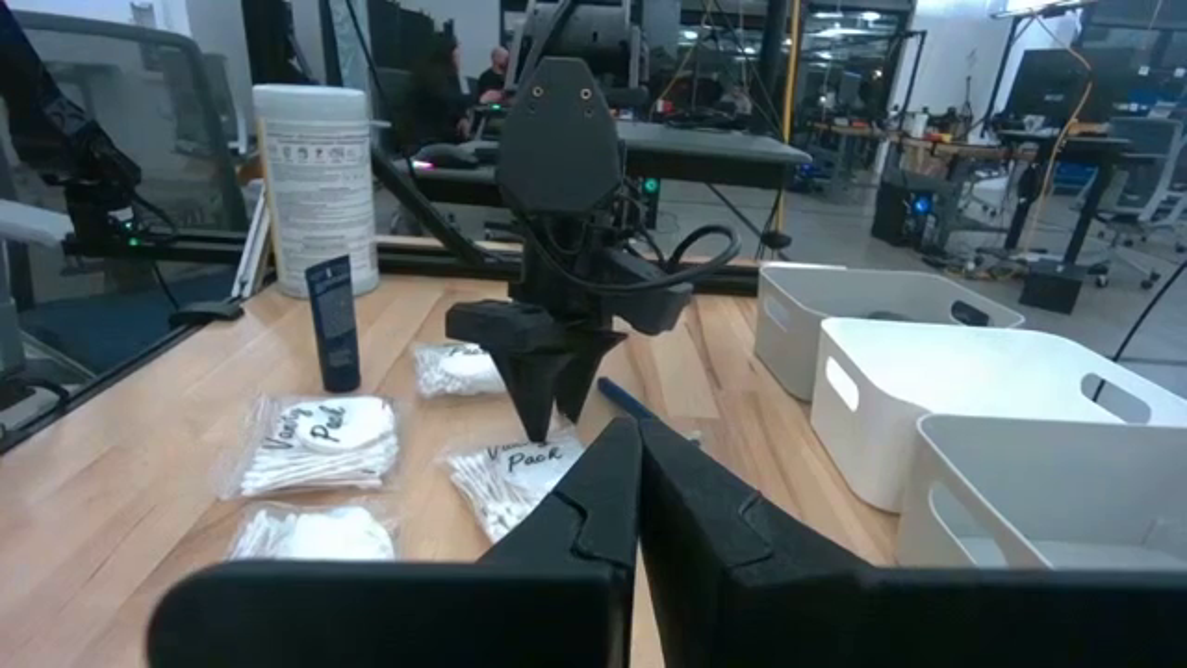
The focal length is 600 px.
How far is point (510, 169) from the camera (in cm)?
29.9
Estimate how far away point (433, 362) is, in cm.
48.3
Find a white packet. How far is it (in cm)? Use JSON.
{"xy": [323, 438], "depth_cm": 36.1}
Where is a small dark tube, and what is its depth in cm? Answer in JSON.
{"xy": [327, 277], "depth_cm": 43.3}
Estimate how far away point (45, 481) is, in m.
0.34
